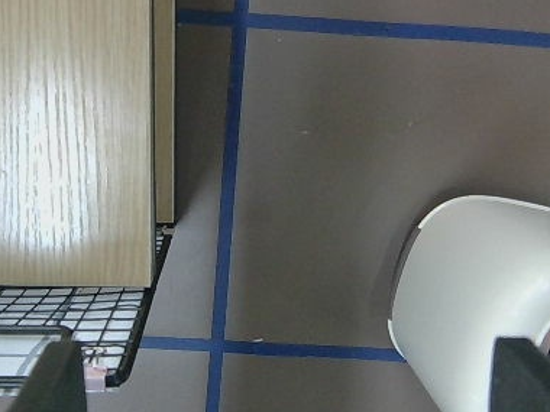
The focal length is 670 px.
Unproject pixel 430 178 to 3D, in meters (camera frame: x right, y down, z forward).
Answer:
(0.111, -0.020, 0.488)

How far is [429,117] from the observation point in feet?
1.58

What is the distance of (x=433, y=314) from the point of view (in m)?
0.41

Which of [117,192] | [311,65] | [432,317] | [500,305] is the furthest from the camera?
[311,65]

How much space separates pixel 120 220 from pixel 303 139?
0.15 m

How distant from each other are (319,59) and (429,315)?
0.19 m

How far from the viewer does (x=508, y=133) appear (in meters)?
0.49

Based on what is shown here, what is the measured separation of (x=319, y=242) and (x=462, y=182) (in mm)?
111

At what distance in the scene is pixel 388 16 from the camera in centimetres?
46.9

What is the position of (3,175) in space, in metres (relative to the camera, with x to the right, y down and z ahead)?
(-0.150, -0.017, 0.361)

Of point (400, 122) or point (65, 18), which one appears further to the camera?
point (400, 122)

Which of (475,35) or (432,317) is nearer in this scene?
(432,317)

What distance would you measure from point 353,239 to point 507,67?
162 mm

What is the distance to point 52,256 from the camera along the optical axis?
1.241 feet

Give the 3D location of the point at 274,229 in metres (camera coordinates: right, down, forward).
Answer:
(-0.001, 0.017, 0.484)

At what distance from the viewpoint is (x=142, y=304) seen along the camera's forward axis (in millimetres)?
388

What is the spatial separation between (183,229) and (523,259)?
22.8 centimetres

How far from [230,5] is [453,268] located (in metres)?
0.23

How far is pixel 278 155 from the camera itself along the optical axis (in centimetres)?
47.6

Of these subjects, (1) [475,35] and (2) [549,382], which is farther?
(1) [475,35]

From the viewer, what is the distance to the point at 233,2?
458 mm

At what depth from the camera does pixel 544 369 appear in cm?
13.5

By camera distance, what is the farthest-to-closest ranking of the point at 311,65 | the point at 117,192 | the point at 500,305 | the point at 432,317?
the point at 311,65 > the point at 432,317 > the point at 117,192 > the point at 500,305
